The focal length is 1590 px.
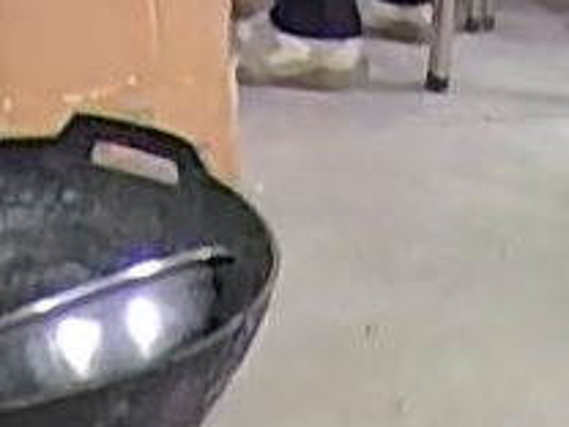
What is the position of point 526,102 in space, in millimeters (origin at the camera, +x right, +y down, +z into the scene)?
(328, -151, 2142)

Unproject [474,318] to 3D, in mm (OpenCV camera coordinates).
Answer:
(203, 113, 1691)

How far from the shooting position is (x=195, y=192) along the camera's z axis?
1.408 meters

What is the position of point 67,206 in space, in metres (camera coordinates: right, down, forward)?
(-0.196, -0.006, 1.476)

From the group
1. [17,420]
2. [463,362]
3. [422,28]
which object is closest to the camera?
[17,420]

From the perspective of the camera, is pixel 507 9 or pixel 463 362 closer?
pixel 463 362

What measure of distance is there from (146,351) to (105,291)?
100 mm

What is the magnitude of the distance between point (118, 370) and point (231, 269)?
0.604 feet

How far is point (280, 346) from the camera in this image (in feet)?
5.001

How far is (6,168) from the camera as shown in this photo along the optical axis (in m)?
1.482

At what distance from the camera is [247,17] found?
226.6cm

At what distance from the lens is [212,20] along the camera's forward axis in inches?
70.42

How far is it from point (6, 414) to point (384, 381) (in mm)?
450

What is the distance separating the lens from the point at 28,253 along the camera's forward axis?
1495mm

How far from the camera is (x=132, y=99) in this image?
1.802 meters

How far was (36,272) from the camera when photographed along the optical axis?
4.892ft

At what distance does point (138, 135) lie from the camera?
144.4cm

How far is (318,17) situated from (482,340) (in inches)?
39.41

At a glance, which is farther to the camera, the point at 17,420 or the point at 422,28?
the point at 422,28

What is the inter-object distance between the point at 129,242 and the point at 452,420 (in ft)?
1.121

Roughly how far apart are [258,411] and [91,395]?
1.193 ft

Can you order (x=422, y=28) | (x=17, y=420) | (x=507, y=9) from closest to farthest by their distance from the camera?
(x=17, y=420) < (x=422, y=28) < (x=507, y=9)
